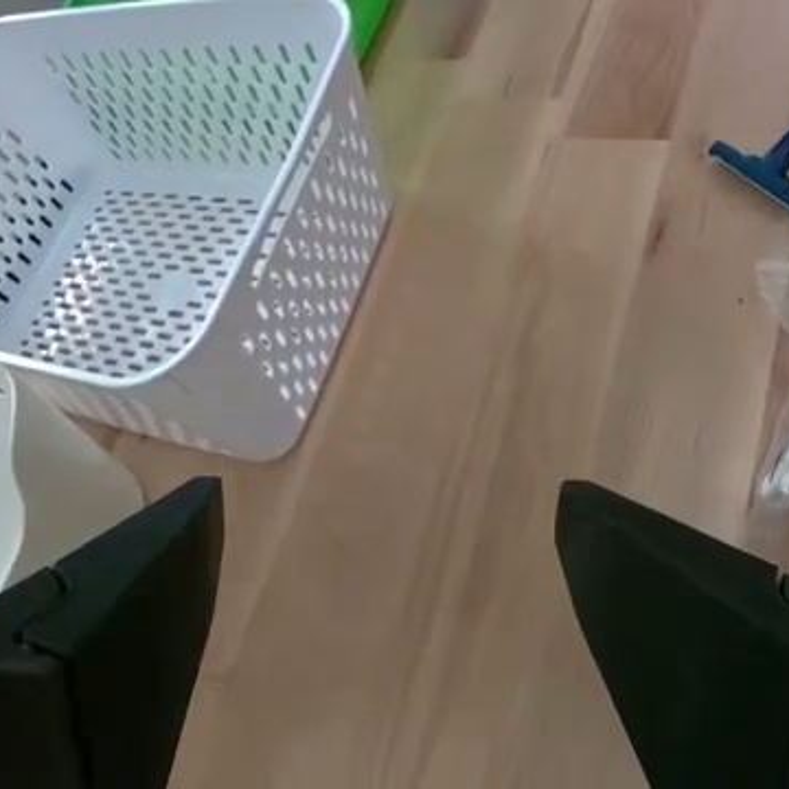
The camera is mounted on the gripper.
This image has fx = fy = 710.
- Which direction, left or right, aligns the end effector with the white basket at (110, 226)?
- Left
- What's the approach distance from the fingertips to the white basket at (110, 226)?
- 25.2 cm
